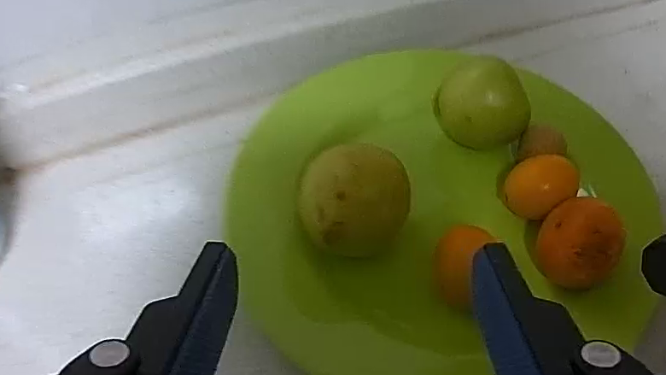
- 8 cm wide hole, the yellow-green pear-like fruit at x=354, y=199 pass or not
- yep
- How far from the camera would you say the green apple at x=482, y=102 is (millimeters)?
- It's 263 mm away.
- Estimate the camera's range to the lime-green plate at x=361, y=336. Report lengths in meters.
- It's roughly 0.202 m from the lens.
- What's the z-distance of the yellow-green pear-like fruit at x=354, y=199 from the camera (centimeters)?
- I'd estimate 21.0 cm.
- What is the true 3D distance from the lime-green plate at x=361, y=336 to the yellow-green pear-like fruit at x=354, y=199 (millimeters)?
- Somewhere around 57 mm.
